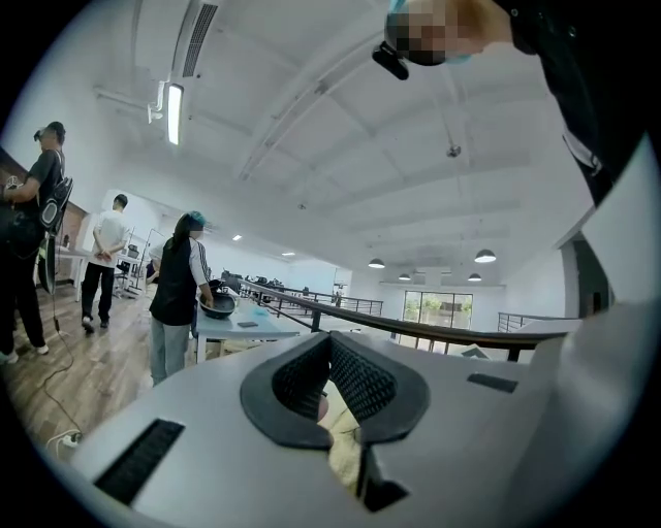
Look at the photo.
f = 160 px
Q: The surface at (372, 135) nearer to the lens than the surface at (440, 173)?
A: yes
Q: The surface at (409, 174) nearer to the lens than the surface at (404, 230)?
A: yes
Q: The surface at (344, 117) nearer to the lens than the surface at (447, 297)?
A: yes
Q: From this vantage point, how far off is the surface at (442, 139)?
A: 1.82 m
